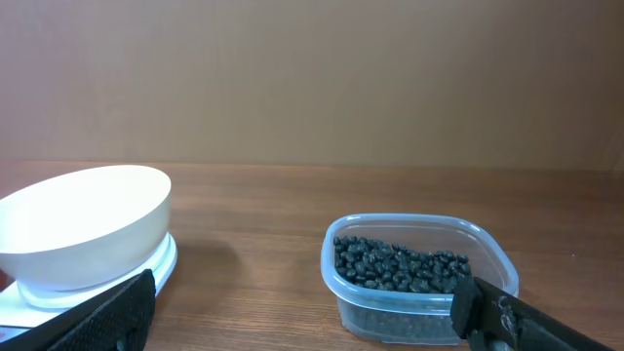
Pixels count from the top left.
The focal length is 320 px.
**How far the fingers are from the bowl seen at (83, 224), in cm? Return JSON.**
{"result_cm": 39.0}

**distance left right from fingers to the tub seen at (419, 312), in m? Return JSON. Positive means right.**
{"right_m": 0.082}

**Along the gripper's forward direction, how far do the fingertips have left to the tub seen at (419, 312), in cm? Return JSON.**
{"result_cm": 9.9}

